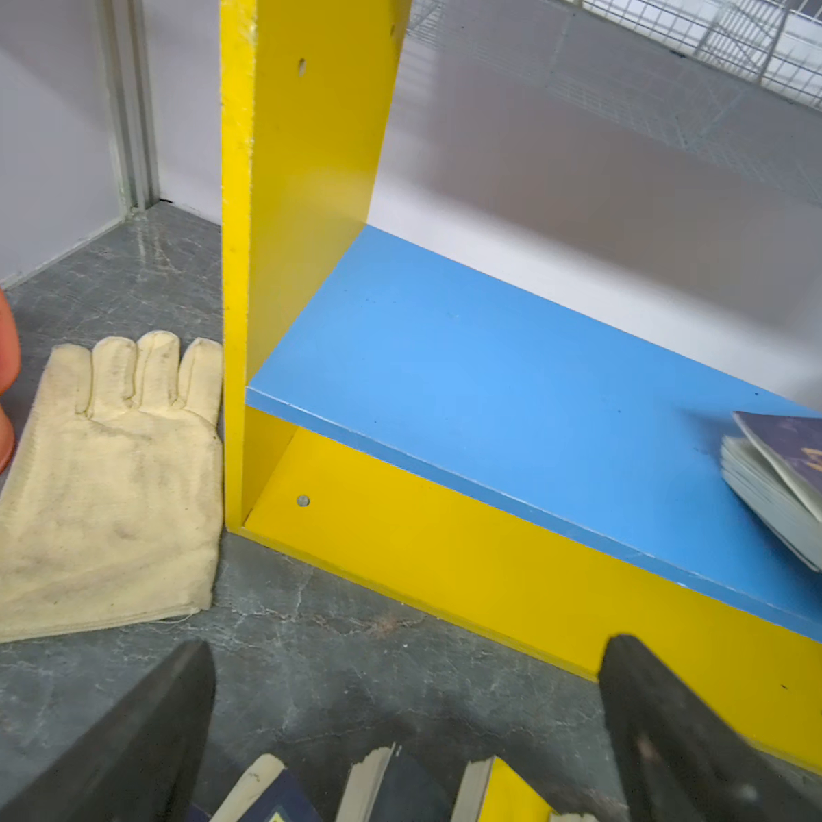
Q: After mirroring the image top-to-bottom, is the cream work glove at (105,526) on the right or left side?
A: left
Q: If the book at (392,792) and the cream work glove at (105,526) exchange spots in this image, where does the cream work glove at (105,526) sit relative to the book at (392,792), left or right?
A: right
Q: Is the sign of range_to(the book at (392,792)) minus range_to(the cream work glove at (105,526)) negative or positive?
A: negative
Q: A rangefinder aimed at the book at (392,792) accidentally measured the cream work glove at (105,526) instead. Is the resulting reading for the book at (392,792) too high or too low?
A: too high
